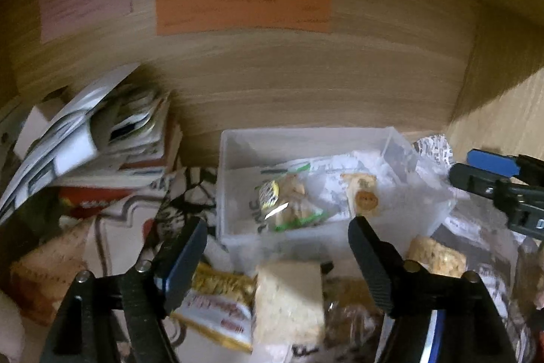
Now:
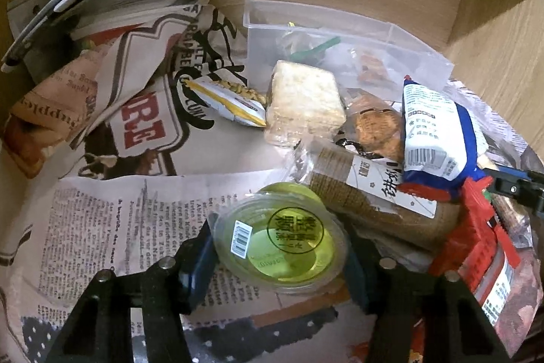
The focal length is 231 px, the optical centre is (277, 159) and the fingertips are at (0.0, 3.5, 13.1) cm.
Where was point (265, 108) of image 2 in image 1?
[251, 313]
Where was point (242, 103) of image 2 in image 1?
[228, 327]
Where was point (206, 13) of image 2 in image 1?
[177, 179]
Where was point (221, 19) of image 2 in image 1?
[197, 176]
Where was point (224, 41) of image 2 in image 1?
[204, 193]
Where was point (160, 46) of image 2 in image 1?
[136, 235]
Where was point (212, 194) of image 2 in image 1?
out of view
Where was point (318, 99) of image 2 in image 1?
[300, 316]
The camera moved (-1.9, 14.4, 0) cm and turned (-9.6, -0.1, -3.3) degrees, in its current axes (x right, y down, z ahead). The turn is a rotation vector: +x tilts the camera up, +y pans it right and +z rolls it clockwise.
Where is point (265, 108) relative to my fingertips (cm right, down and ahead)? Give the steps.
Same point in image 1: (251, 313)
Lens distortion: too large to triangulate
Depth by eye ~ 18.6 cm
Right of the camera = (x - centre x) * depth / focal length = (265 - 277) * 18.6 / 231 = -1.0 cm
Down from the camera = (y - centre y) * depth / focal length = (108 - 159) * 18.6 / 231 = -4.1 cm
From the fingertips = (right, down, depth) - fingertips = (-1.0, -4.1, 18.6) - (0.0, 3.5, 13.1) = (-1.0, -7.6, 5.5) cm
Is that point where the fingertips would close? no
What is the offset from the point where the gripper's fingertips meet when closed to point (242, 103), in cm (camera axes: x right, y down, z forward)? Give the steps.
Same point in image 1: (228, 327)
Lens distortion: too large to triangulate
Depth by eye ~ 16.0 cm
Right of the camera = (x - centre x) * depth / focal length = (242 - 277) * 16.0 / 231 = -2.4 cm
Down from the camera = (y - centre y) * depth / focal length = (103 - 159) * 16.0 / 231 = -3.9 cm
From the fingertips = (right, down, depth) - fingertips = (-2.4, -3.9, 16.0) - (0.0, 3.5, 13.1) = (-2.4, -7.4, 2.9) cm
Is that point where the fingertips would close? no
